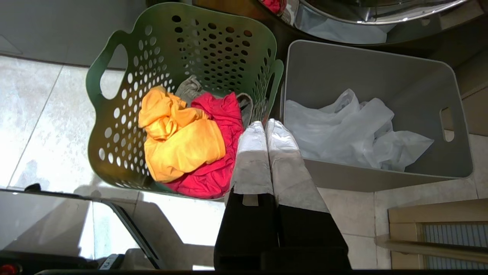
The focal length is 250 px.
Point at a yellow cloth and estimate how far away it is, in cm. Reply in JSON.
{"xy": [183, 144], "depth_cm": 53.9}
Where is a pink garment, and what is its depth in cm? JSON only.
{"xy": [204, 183], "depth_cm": 57.6}
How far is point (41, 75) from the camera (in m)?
0.746
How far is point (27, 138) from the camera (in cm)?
67.9
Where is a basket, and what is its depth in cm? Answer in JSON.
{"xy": [187, 40], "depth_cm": 58.1}
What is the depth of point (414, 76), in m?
0.565
